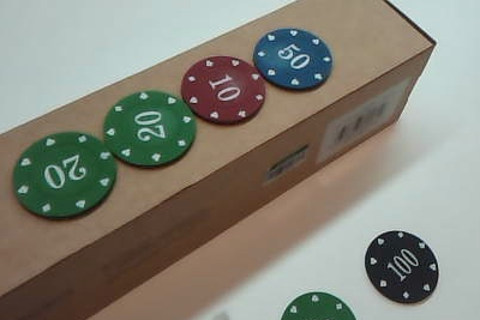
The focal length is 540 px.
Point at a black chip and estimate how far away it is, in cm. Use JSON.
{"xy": [402, 265], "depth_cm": 28.7}
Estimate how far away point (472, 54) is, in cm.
38.1
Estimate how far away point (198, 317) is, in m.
0.26
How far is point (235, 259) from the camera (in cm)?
27.8
